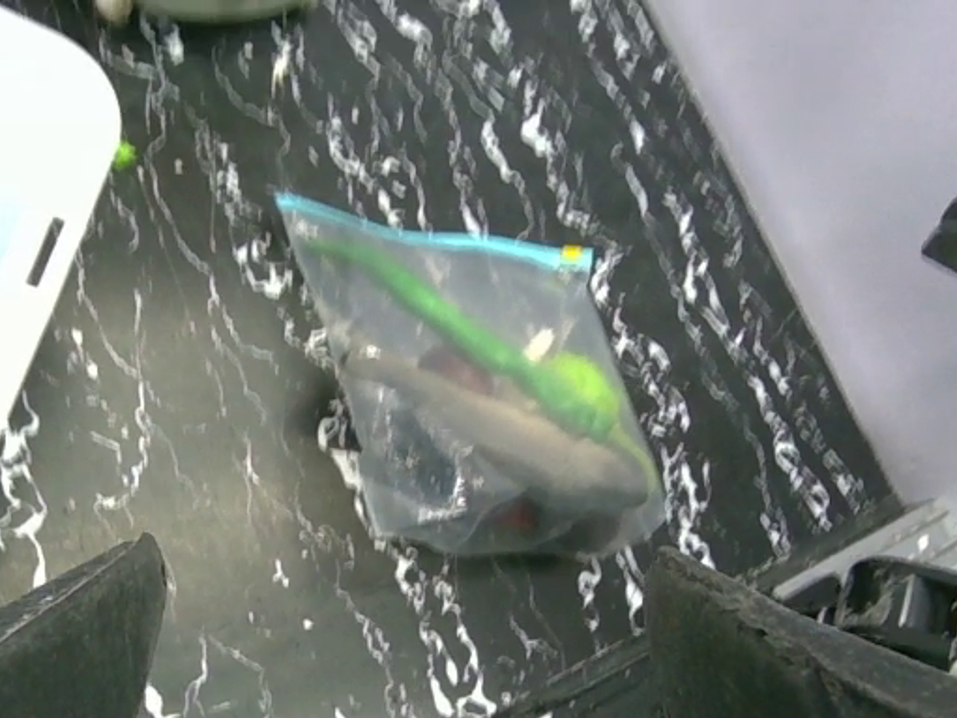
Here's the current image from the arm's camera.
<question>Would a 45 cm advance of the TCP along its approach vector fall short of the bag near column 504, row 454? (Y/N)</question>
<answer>N</answer>
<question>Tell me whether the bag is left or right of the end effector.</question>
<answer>right</answer>
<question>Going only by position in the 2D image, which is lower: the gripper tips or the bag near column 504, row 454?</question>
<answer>the gripper tips</answer>
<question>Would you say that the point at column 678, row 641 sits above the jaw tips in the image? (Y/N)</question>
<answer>N</answer>
